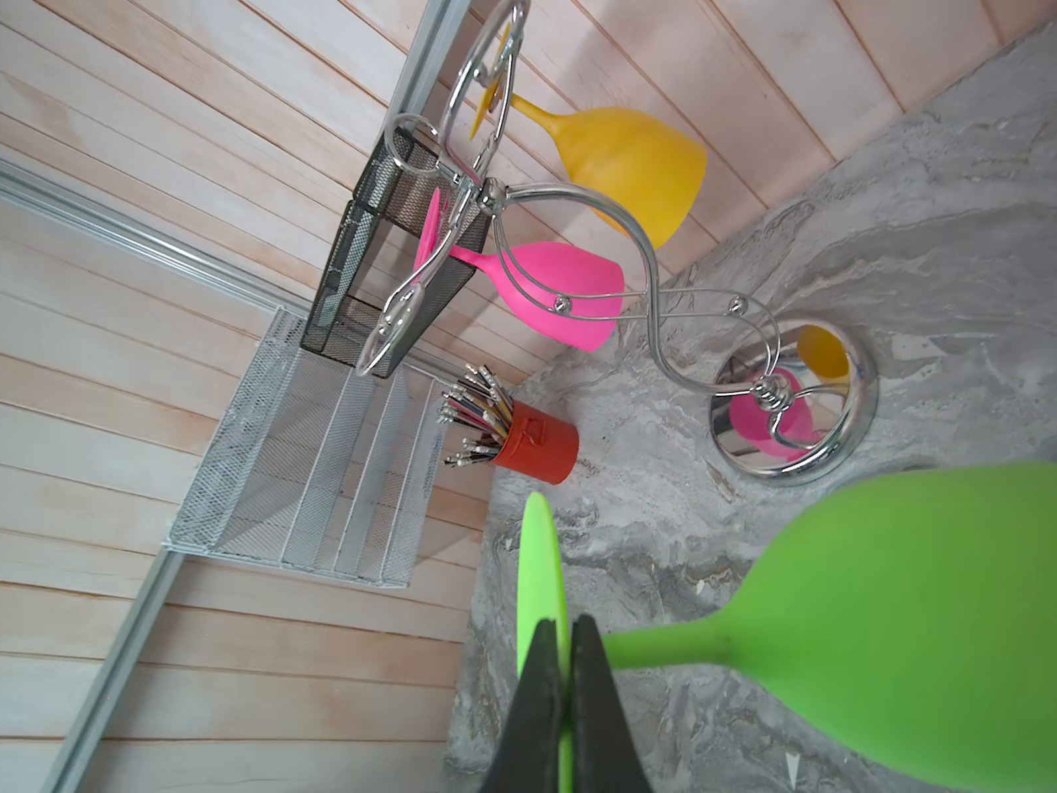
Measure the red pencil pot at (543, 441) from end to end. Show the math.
True size ~ 8.5 cm
Edge pixels: (529, 475), (551, 416)
Apparent size = sqrt((551 - 529)**2 + (475 - 416)**2) = 63 px
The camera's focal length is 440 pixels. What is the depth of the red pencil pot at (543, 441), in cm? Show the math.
Distance = focal length * true size / apparent size = 440 * 8.5 / 63 = 59.4 cm
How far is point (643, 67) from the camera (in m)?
0.432
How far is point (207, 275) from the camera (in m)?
0.720
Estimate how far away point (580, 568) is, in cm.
55.7
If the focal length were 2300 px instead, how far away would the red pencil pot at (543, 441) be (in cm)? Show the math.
Distance = focal length * true size / apparent size = 2300 * 8.5 / 63 = 310.3 cm
